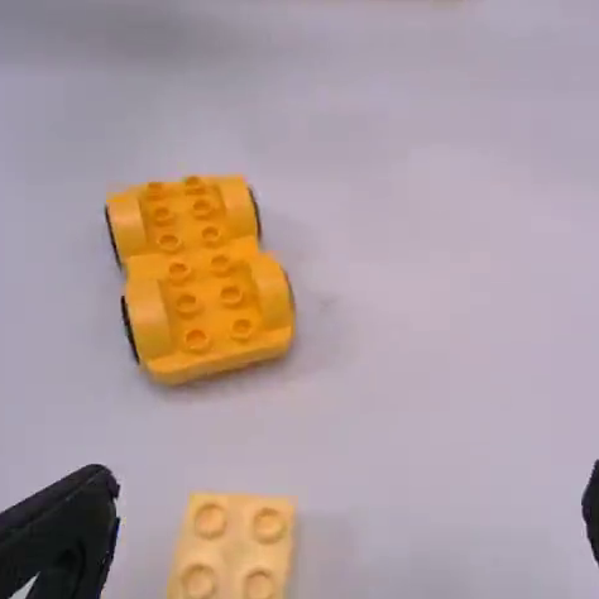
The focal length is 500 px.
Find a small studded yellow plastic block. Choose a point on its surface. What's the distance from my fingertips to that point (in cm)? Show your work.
Where the fingertips would meet: pixel (353, 491), depth ≈ 9.5 cm
Small studded yellow plastic block: pixel (233, 557), depth ≈ 13.5 cm
Ahead = object depth - fingertip depth = 13.5 - 9.5 = 4.0 cm
Right of the fingertips ≈ -3.3 cm
Down from the fingertips ≈ 3.3 cm
Total distance = √(ahead² + right² + down²) = √(4.0² + (-3.3)² + 3.3²) = 6.1 cm
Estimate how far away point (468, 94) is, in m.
0.352
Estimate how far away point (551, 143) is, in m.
0.330
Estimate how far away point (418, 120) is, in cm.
32.1
